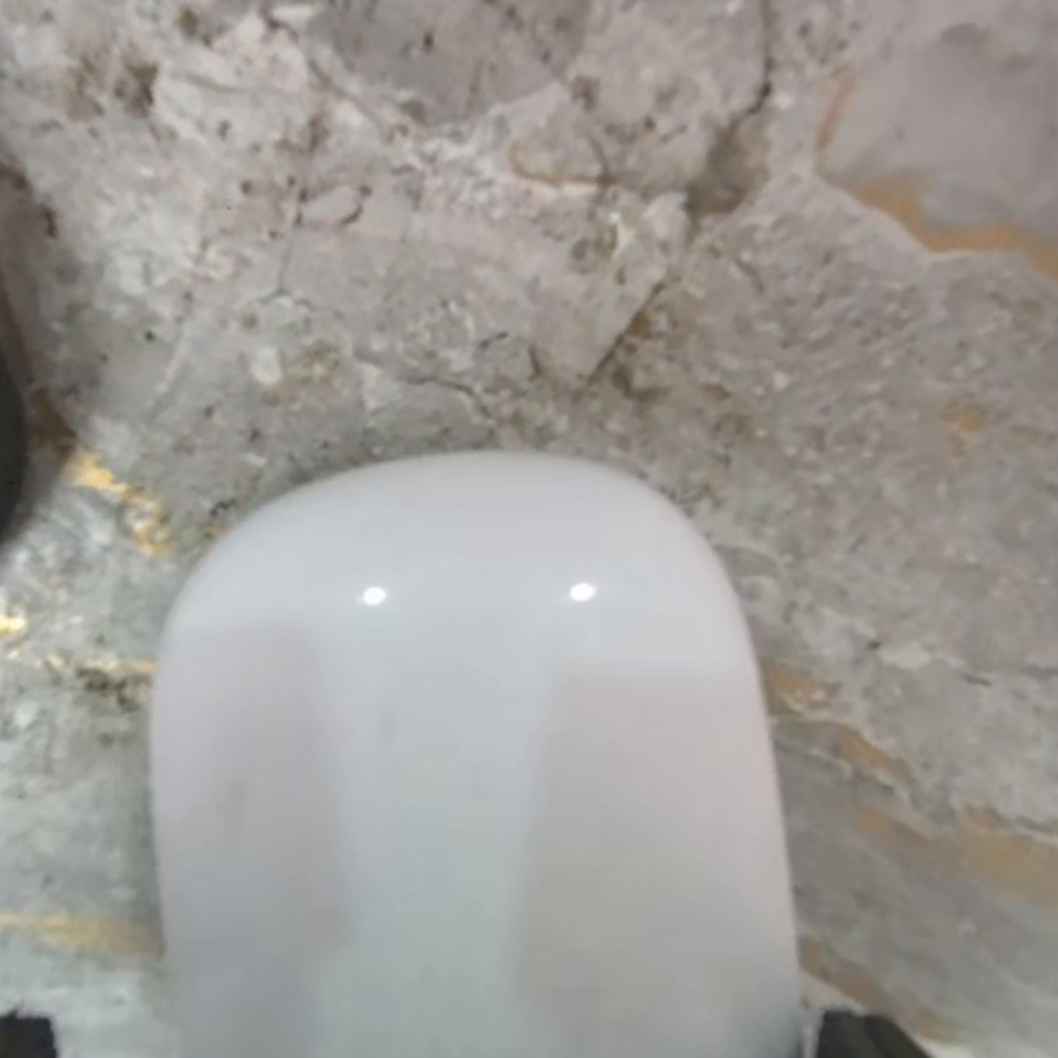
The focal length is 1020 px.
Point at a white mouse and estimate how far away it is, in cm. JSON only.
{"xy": [465, 769], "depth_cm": 9.0}
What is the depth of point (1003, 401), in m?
0.102
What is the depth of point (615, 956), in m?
0.091
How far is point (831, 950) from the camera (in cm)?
11.6
